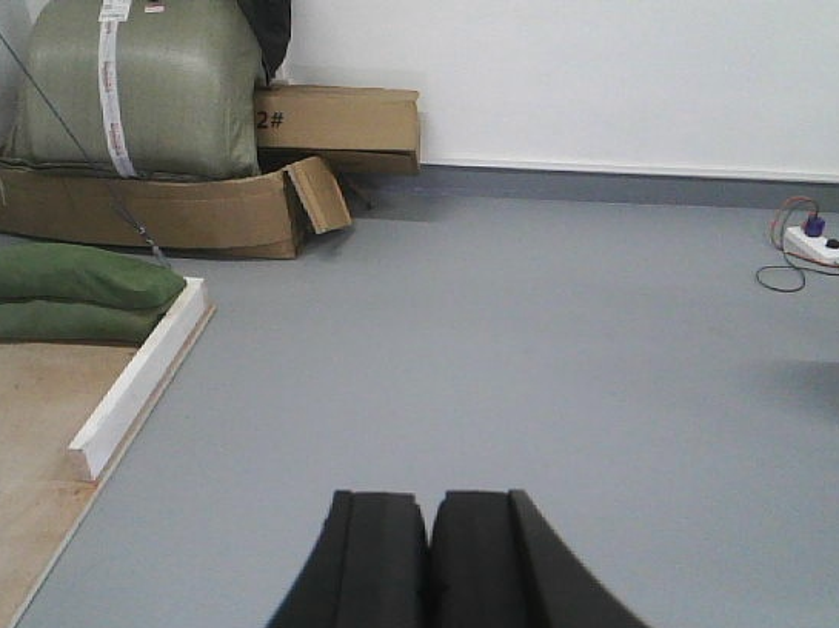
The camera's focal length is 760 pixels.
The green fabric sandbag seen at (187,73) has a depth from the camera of 78.2 inches.
